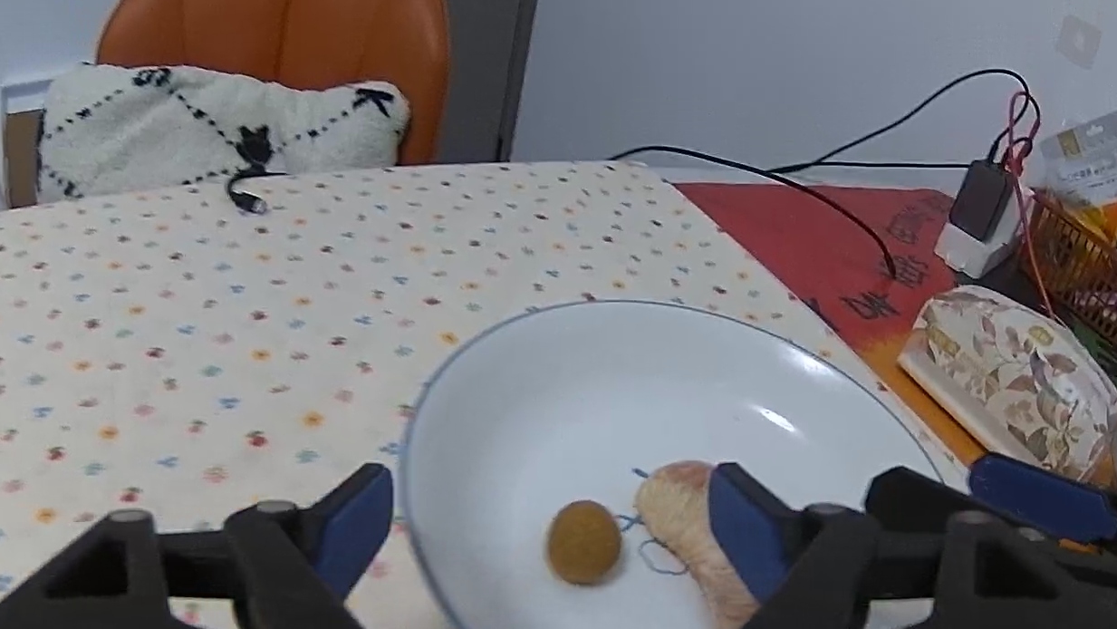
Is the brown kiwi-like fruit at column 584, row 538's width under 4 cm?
Yep.
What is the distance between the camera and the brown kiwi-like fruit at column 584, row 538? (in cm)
20.5 cm or so.
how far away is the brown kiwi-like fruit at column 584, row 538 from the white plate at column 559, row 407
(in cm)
Just about 7.0 cm.
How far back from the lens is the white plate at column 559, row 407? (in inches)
Estimated at 10.5 in.
